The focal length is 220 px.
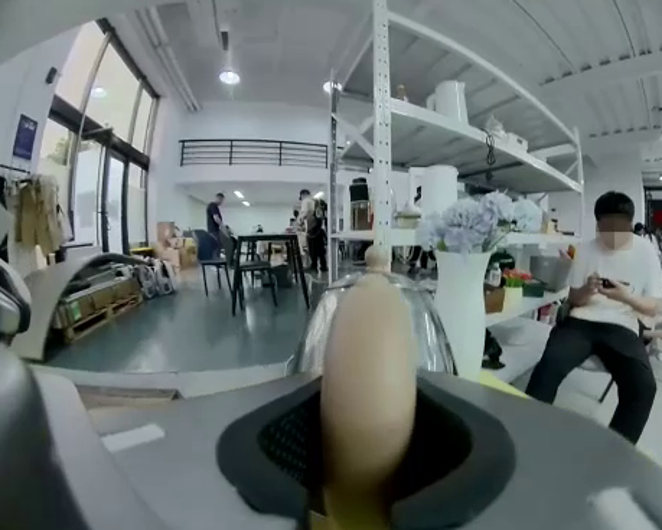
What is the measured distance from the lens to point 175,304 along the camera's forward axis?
236.4cm

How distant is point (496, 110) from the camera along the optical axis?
0.971 meters

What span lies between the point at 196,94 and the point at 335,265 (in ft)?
24.274

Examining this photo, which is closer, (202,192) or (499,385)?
(499,385)

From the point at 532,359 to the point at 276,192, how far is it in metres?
6.606

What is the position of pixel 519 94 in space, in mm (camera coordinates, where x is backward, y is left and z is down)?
(-742, -1012, -981)

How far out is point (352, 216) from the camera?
1011 mm

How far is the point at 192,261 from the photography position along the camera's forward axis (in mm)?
5478

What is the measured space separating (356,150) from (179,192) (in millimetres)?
6539

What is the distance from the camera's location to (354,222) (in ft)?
3.325

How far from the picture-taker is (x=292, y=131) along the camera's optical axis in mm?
5875

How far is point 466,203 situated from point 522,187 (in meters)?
1.831

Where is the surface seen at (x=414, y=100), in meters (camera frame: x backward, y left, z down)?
(-1.099, -0.484, -1.042)

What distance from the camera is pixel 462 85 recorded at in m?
0.686

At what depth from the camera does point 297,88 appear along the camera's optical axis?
5132 mm

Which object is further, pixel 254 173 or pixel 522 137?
pixel 254 173

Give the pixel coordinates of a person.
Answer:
(613, 317)

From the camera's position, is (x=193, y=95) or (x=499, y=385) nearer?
(x=499, y=385)

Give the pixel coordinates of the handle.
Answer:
[367, 373]
